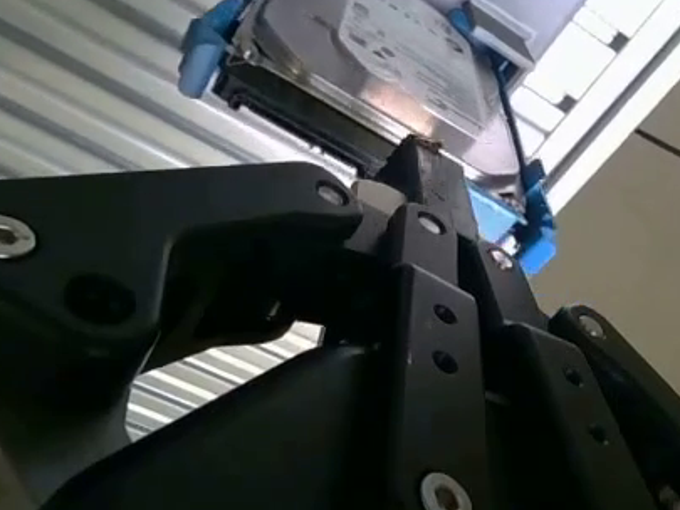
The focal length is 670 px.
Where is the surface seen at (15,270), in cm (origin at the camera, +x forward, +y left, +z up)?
(7.2, 3.3, -0.2)

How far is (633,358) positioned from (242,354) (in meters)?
0.369

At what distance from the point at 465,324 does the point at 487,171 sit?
0.350 feet

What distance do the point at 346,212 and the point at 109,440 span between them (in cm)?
5.1

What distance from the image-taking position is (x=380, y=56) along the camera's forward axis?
0.677 ft

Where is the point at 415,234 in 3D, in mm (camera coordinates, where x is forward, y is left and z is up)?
(113, -13, 4)

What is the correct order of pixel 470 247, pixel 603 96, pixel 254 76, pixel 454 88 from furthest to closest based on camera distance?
pixel 603 96 → pixel 454 88 → pixel 254 76 → pixel 470 247

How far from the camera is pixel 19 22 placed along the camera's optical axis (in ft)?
1.085

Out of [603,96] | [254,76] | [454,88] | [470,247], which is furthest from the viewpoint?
[603,96]

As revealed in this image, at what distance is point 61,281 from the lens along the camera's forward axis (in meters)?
0.074

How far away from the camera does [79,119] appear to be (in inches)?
14.16

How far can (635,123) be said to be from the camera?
1.096ft

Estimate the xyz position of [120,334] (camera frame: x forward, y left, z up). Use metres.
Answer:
(0.072, 0.022, -0.008)

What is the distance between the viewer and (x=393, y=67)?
20.6 cm

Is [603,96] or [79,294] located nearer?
[79,294]

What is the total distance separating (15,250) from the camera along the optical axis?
74 millimetres

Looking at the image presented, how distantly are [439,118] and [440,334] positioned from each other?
0.389ft

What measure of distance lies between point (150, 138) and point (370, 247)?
27.7 cm

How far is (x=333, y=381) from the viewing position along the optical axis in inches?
3.40

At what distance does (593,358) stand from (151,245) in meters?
0.071

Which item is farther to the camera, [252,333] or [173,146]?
[173,146]

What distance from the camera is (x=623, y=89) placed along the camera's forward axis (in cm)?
32.5

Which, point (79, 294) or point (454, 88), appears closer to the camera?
point (79, 294)
